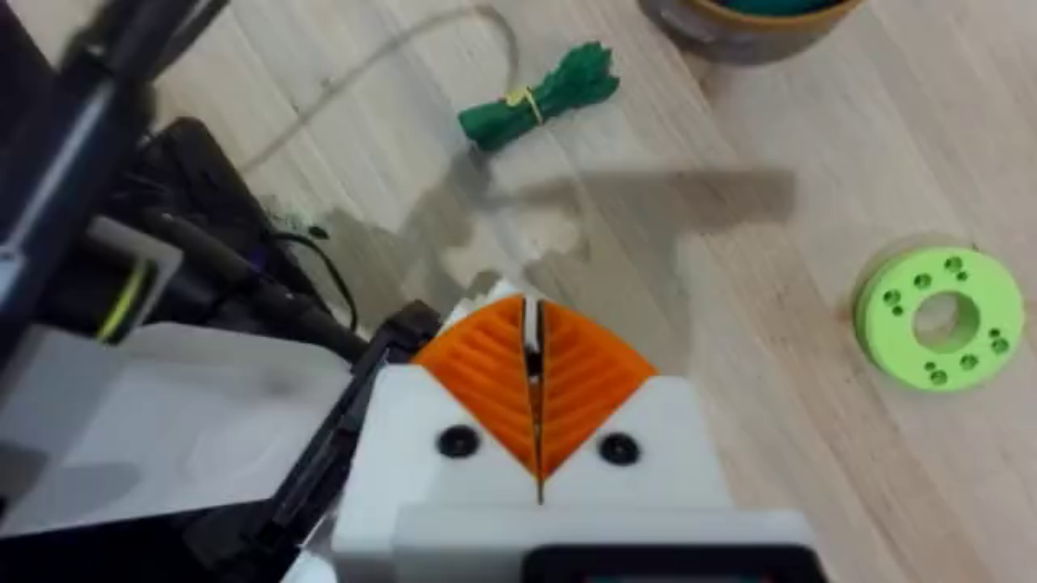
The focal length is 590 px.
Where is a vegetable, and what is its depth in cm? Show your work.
Pixel: (543, 97)
Opposite edges: (464, 131), (611, 63)
Span in the image = √((611 - 464)² + (131 - 63)²) = 162 px
Physical span ≈ 9.7 cm
Depth = focal length × physical span / span in the image = 590 × 9.7 / 162 = 35.3 cm
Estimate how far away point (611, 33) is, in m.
0.366
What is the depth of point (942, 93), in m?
0.353
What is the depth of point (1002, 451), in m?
0.382
